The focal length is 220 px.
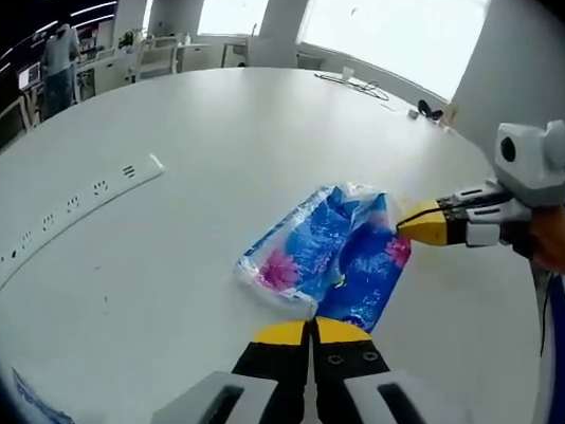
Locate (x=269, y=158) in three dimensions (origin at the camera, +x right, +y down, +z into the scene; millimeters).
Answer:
(-18, -71, 287)

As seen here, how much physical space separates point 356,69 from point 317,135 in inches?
78.97

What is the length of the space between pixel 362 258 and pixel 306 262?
51 mm

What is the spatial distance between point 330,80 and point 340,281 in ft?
3.581

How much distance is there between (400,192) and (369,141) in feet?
0.563

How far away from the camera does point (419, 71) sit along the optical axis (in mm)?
1418

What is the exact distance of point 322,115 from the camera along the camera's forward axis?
0.466 metres

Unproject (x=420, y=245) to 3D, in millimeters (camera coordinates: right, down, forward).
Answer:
(157, 38, 218)

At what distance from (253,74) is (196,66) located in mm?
2424

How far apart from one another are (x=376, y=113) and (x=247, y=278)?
69.2 centimetres

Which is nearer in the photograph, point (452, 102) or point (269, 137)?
point (269, 137)

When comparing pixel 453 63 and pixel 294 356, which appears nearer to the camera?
pixel 294 356

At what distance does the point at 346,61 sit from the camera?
5.917 ft

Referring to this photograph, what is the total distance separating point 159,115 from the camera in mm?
343

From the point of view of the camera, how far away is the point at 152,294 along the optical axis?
0.134m

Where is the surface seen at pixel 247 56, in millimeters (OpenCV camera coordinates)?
(-210, -802, 942)

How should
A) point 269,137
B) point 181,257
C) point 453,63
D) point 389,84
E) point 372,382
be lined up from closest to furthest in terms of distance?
point 372,382, point 181,257, point 269,137, point 453,63, point 389,84

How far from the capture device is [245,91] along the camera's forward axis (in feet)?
1.684

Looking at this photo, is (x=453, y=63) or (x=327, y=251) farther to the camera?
(x=453, y=63)

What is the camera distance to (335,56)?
1.841 metres

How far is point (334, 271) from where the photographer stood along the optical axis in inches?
5.76

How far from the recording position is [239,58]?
2.302m

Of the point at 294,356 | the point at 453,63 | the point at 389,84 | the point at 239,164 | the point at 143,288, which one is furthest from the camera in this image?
the point at 389,84
